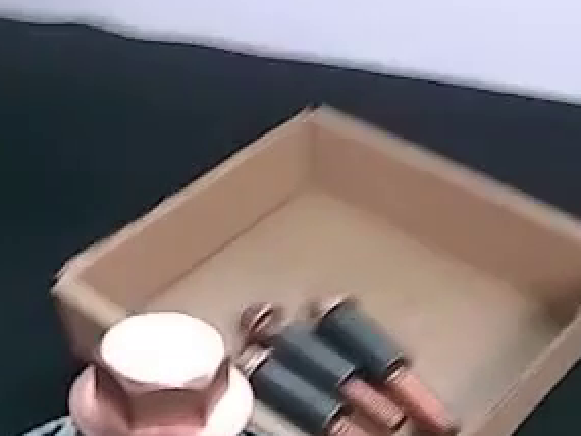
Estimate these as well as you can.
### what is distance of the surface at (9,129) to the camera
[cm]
About 53.8 cm

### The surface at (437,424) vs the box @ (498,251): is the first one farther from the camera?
Nope

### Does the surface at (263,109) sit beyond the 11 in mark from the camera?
Yep

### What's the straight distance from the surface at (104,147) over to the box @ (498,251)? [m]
About 0.232 m

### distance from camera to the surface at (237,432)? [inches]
About 4.5 in

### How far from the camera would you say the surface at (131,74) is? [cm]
About 59.1 cm

